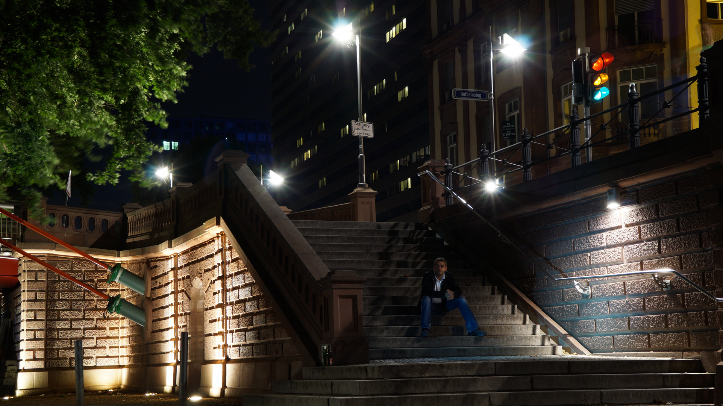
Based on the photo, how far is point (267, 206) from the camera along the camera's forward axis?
45.1 feet

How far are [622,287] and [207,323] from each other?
350 inches

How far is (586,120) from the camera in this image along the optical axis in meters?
13.9

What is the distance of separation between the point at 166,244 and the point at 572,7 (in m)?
19.4

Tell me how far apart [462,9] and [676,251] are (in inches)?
1149

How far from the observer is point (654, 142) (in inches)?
422

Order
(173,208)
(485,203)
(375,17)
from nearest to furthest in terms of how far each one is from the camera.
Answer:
(485,203) < (173,208) < (375,17)

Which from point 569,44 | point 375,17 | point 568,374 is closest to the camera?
point 568,374

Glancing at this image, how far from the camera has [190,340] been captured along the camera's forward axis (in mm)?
17625

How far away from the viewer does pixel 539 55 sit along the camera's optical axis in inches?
1254

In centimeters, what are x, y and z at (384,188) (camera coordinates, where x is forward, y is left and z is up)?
(7319, -216, 142)

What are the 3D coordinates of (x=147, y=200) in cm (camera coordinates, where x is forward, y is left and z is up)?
(5316, 1485, 20)

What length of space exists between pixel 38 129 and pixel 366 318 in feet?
20.5

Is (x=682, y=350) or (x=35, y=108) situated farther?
(x=35, y=108)

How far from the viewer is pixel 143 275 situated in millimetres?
21000

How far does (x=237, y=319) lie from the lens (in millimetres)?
15070

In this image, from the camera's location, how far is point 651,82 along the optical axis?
27.7 m

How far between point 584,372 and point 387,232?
272 inches

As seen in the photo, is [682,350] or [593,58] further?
[593,58]

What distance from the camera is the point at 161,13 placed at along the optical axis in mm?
13422

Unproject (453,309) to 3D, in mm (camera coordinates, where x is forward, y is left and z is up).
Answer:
(12812, -1548, -1783)

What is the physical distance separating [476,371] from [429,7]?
110ft

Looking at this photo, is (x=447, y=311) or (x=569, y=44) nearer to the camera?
(x=447, y=311)
